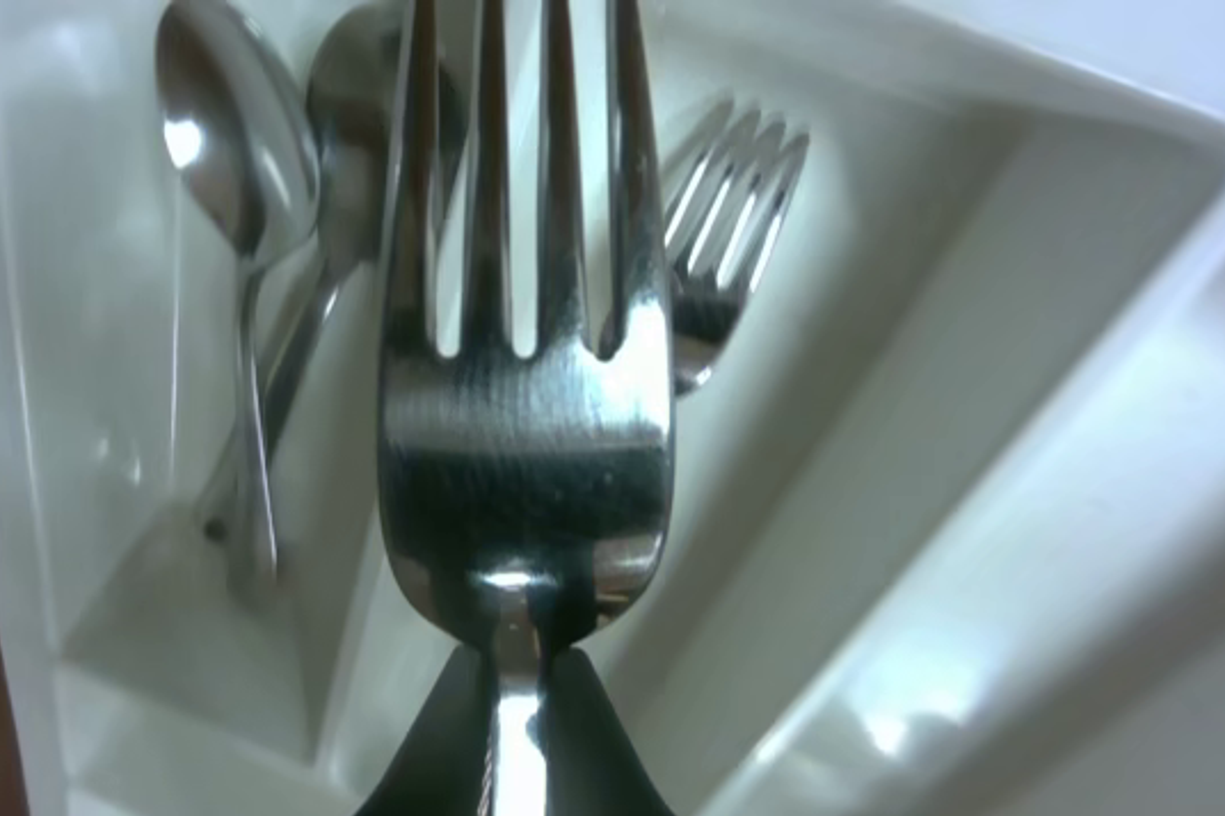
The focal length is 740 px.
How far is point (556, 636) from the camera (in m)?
0.078
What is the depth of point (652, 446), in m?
0.076
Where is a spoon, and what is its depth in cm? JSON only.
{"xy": [236, 129], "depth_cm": 16.6}
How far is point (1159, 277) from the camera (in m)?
0.105
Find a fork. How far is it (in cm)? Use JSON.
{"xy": [526, 442], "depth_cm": 7.5}
